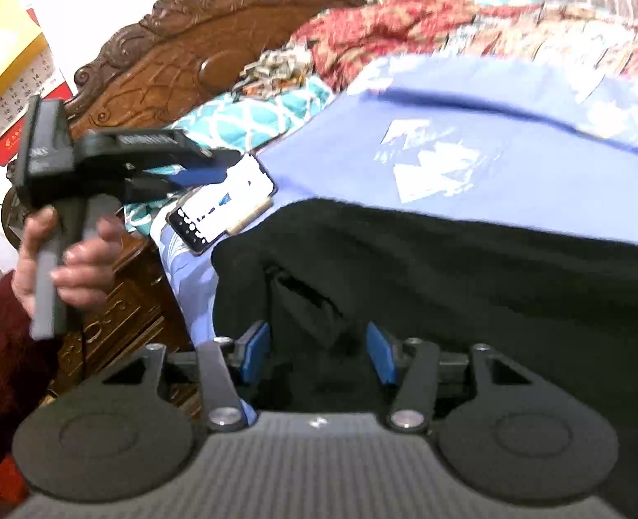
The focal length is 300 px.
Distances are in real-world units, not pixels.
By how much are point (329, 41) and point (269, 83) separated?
30.4cm

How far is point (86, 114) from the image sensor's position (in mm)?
716

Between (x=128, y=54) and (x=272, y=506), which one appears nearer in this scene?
(x=272, y=506)

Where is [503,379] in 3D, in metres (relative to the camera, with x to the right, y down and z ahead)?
(0.051, 0.033, 0.069)

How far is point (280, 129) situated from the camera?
0.719 meters

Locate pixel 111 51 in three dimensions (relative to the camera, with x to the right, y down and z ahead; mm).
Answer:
(-719, -719, 699)

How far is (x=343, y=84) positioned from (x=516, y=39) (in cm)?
50.5

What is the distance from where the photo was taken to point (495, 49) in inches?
19.96

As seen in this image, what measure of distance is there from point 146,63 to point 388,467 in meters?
1.157

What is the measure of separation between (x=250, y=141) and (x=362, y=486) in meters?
0.751

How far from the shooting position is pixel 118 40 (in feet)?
2.283

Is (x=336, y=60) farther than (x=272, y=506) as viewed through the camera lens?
Yes

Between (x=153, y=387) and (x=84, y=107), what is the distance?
1131 millimetres

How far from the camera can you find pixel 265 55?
3.031 ft

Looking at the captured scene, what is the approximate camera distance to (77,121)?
71.4cm

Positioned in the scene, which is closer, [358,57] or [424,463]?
[424,463]

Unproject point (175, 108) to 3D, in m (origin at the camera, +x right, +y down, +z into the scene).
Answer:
(-0.474, -0.497, 0.850)

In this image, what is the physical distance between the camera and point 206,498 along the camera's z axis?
34mm

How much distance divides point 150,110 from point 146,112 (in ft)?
0.050

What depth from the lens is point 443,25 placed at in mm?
652

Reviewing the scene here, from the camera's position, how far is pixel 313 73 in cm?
79.8
